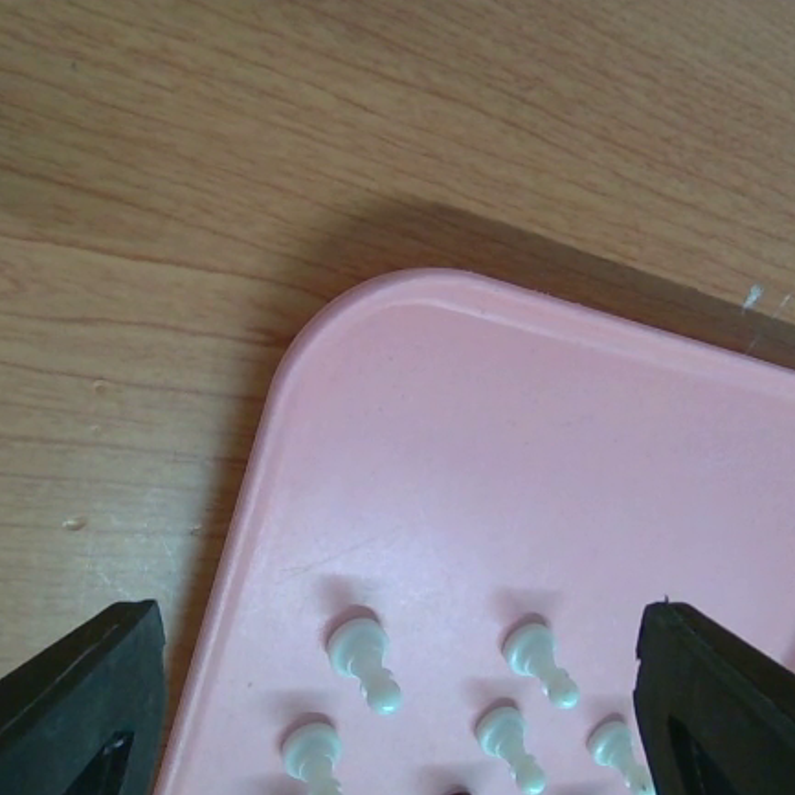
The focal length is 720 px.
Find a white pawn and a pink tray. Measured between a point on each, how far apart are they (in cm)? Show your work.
White pawn: pixel (357, 649), depth ≈ 17.6 cm
Pink tray: pixel (483, 452), depth ≈ 17.8 cm
Offset across the image ≈ 5.7 cm
Depth offset = 17.8 - 17.6 = 0.2 cm
Distance = √(offset across the image² + depth offset²) = √(5.7² + 0.2²) = 5.7 cm
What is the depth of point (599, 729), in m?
0.235
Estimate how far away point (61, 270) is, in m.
0.132
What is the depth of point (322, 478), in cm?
16.4
